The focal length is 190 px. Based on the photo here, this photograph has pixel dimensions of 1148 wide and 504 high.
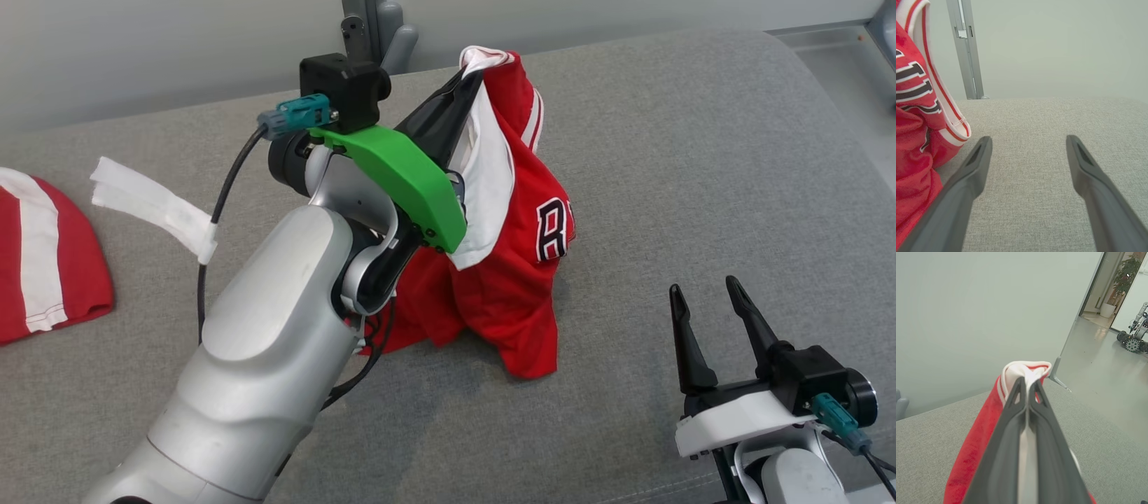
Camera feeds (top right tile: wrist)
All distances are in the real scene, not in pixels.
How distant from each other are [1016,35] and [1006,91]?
0.709ft

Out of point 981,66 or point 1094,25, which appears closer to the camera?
point 1094,25

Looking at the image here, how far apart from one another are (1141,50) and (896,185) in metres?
0.826

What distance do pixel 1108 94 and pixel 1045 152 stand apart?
0.618m

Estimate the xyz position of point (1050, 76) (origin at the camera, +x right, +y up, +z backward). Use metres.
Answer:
(0.112, 0.194, -0.736)

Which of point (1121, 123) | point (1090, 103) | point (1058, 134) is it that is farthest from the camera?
point (1090, 103)

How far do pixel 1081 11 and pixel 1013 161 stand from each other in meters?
0.601

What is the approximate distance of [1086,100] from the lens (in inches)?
17.48

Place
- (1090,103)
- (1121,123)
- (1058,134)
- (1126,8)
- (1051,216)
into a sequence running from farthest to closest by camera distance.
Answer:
(1126,8)
(1090,103)
(1121,123)
(1058,134)
(1051,216)

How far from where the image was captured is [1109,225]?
2.41 inches

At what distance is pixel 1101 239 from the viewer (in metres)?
0.063

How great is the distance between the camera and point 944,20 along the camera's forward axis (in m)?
0.622

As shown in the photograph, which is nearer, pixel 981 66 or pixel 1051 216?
pixel 1051 216

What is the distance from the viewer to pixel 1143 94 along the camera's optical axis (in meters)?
0.770

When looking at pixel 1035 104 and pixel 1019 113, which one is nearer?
pixel 1019 113

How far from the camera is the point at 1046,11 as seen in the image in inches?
24.33

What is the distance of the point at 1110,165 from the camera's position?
0.254 meters

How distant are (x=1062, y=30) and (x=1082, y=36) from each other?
2.90 inches

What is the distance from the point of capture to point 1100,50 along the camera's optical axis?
682 millimetres

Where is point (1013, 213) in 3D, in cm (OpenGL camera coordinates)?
(-0.8, -9.3, -19.8)

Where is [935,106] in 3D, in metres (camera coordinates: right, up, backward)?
(-0.075, 0.018, -0.162)

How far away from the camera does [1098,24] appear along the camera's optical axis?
635 millimetres

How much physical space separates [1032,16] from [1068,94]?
0.324 meters
